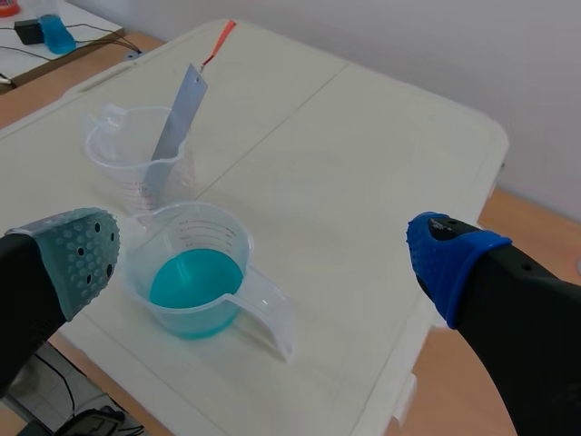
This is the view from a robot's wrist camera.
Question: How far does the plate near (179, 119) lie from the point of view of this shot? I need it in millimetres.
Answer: 336 mm

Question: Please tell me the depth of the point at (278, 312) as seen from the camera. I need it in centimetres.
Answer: 25.6 cm

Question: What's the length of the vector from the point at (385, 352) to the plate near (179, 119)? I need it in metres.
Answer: 0.285 m

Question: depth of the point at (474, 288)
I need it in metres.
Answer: 0.088 m

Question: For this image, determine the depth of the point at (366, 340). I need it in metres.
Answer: 0.316 m

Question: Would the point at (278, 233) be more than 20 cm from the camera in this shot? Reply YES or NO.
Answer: YES

